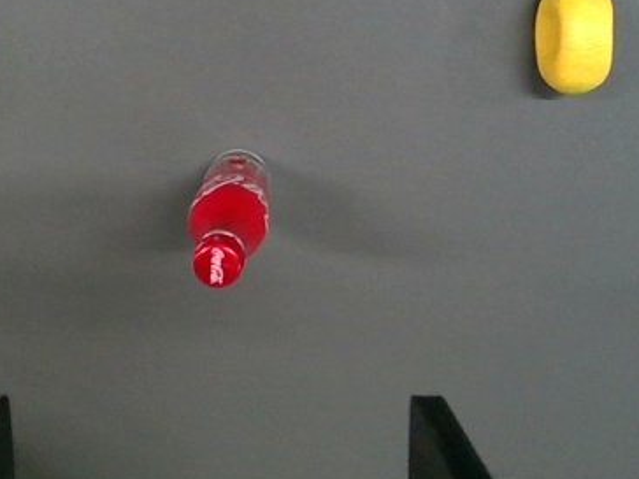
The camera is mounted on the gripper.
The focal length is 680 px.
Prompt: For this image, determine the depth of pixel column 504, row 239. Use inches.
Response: The distance from the camera to pixel column 504, row 239 is 22.8 in.

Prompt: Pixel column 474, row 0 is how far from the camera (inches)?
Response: Along the camera's viewing axis, pixel column 474, row 0 is 20.3 in out.

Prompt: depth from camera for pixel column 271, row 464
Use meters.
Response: In this image, the depth of pixel column 271, row 464 is roughly 0.641 m.

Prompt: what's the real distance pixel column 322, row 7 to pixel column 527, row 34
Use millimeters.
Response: The straight-line distance between pixel column 322, row 7 and pixel column 527, row 34 is 159 mm.

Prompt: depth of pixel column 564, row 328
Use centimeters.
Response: Measured from the camera, pixel column 564, row 328 is 61.0 cm away.

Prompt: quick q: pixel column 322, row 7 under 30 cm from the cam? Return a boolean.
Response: False

